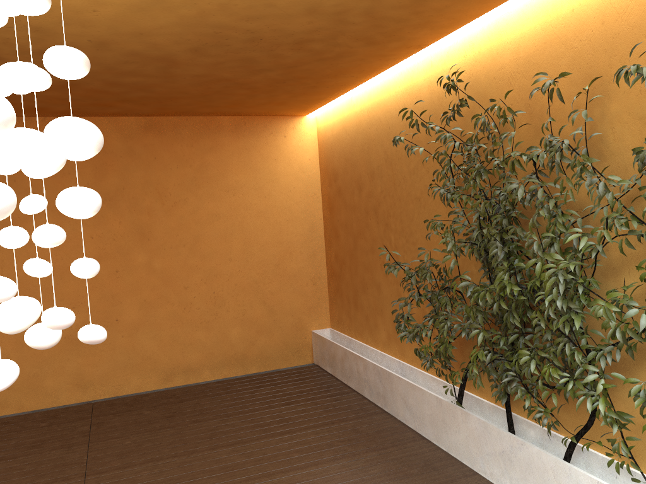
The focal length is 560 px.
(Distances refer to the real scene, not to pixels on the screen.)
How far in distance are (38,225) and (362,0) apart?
425cm

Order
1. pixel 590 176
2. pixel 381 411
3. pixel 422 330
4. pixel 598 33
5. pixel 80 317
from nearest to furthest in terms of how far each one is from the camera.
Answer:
pixel 590 176, pixel 598 33, pixel 422 330, pixel 381 411, pixel 80 317

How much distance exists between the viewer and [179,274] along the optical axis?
6245mm

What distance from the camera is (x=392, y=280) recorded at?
524 centimetres

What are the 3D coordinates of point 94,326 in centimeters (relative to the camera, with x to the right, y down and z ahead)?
(-66, 24, 160)

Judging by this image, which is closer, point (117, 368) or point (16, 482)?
point (16, 482)

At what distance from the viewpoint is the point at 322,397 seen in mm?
5497

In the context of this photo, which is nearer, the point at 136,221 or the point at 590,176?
the point at 590,176

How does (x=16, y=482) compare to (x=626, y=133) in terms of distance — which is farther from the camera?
(x=16, y=482)

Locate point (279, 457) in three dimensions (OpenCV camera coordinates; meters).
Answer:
(-0.33, 1.63, 4.22)

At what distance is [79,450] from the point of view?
460 cm

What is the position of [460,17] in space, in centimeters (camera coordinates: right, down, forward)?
(87, -142, 353)

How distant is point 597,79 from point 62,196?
102 inches

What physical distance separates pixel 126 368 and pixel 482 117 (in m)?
4.59

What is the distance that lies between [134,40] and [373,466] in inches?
130

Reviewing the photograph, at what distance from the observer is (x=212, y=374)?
6.41 m

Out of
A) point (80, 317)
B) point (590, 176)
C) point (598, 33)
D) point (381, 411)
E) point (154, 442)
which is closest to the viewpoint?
point (590, 176)

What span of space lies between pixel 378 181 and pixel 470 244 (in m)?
1.74

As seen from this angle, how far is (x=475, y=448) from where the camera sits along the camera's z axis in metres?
3.77

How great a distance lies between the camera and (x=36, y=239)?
1.38 m

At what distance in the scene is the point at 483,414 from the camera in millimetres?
4043

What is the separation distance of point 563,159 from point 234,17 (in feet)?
6.52

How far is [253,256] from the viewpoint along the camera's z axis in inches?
257
